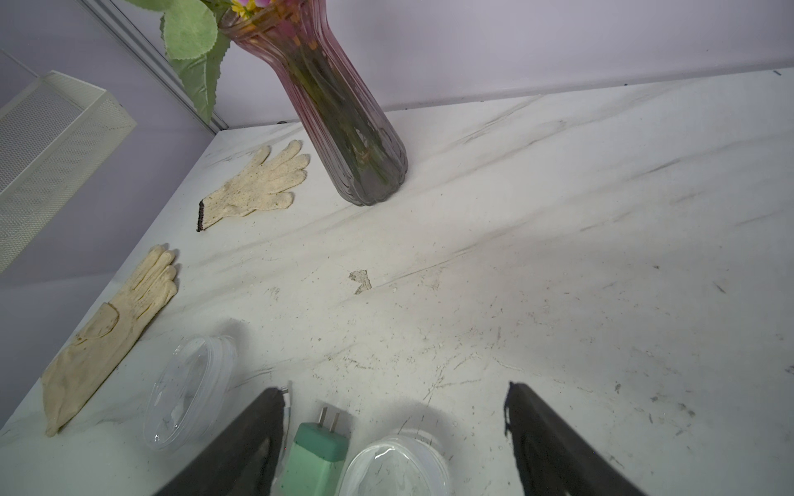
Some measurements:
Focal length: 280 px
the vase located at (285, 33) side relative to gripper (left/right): left
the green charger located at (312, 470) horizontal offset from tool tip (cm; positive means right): -6.3
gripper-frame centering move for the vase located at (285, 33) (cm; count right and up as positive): (-8.3, 12.6)
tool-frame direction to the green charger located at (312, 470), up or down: down
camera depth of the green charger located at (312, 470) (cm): 21.8
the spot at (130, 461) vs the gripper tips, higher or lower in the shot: lower
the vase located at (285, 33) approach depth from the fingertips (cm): 19.2
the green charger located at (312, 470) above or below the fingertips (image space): below
